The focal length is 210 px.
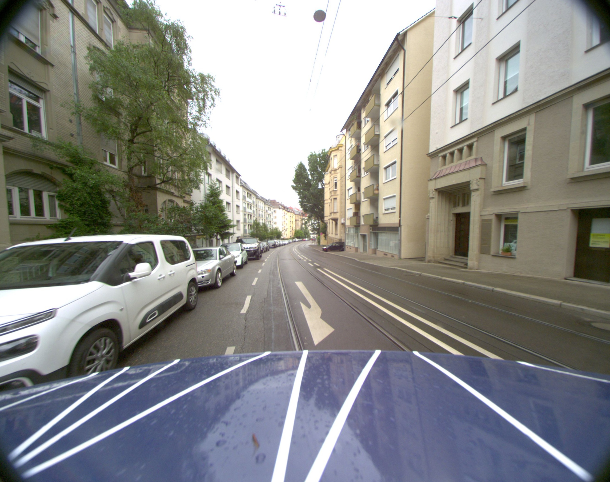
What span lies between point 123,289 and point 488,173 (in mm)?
12688

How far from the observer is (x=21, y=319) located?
6.37 feet

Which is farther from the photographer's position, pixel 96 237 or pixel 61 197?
pixel 96 237

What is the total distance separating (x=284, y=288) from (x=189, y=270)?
3.18 metres

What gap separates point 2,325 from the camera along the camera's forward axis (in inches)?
72.2

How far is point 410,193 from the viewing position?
15.7 meters

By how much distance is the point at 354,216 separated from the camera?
82.1 ft

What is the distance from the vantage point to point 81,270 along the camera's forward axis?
3.56 meters

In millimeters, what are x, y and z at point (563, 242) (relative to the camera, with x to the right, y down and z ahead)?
(8288, -45, 6891)

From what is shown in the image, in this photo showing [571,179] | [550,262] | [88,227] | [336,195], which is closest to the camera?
[571,179]

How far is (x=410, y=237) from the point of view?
15905 millimetres

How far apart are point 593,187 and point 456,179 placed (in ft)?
15.0

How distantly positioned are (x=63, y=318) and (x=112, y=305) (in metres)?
0.61

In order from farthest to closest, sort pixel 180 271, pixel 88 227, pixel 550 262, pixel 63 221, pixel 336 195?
pixel 336 195, pixel 88 227, pixel 63 221, pixel 550 262, pixel 180 271

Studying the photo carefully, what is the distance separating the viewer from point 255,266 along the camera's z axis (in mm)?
14098

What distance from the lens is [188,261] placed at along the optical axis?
17.4ft

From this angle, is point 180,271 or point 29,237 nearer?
point 180,271

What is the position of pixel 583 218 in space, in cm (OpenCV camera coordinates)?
(865, -76, 667)

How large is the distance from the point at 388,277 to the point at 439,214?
563cm

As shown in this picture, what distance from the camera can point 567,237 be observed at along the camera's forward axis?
6819mm

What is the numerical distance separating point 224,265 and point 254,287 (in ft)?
5.03

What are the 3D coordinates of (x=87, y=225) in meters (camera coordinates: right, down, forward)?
(-10.54, -0.86, 10.33)

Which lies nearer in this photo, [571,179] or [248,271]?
[571,179]
